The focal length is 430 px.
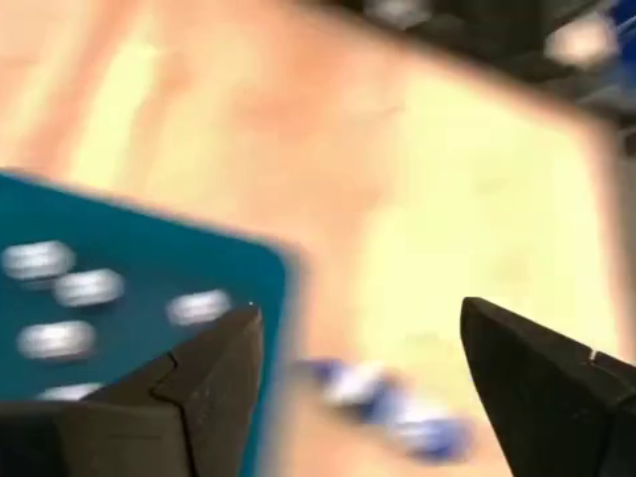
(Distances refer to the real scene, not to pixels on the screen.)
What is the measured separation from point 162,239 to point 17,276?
0.08m

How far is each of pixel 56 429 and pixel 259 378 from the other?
6.5 cm

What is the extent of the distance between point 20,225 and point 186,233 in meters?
0.10

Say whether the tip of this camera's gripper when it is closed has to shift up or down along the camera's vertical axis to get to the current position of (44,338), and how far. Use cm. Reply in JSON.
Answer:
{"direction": "down", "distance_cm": 3.8}

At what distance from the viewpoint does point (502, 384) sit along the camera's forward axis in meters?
0.08

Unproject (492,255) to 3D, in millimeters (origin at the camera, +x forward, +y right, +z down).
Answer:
(385, 160, 15)

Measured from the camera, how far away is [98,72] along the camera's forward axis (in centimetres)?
33.3

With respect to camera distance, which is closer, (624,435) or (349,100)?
(624,435)

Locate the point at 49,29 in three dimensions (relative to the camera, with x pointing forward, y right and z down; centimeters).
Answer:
(33.4, -21.1, -16.4)

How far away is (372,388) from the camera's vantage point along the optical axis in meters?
0.31

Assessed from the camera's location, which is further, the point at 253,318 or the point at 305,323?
the point at 305,323

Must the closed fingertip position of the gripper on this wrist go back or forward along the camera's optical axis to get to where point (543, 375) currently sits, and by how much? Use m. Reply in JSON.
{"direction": "back", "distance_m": 0.038}

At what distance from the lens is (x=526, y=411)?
7.6cm

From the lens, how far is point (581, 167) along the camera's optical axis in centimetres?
46.7

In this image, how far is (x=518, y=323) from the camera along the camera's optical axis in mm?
85

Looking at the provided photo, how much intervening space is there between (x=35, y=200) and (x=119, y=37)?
0.18m

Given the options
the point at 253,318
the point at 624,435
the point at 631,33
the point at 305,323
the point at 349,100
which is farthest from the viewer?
the point at 631,33

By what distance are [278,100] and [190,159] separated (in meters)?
0.10

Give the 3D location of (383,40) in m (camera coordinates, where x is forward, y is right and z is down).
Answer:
(0.444, 0.069, -0.209)

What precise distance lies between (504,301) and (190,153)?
29.4 cm

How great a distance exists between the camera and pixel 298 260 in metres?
0.33

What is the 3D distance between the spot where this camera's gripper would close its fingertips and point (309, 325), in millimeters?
207

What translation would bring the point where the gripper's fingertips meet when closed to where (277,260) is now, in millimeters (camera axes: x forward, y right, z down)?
(156, -38, -5)

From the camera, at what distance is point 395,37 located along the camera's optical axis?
0.45 meters

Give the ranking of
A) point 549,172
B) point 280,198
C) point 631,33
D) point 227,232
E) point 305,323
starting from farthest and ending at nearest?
point 631,33 → point 549,172 → point 280,198 → point 305,323 → point 227,232

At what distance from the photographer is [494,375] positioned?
0.284 feet

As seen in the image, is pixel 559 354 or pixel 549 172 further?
pixel 549 172
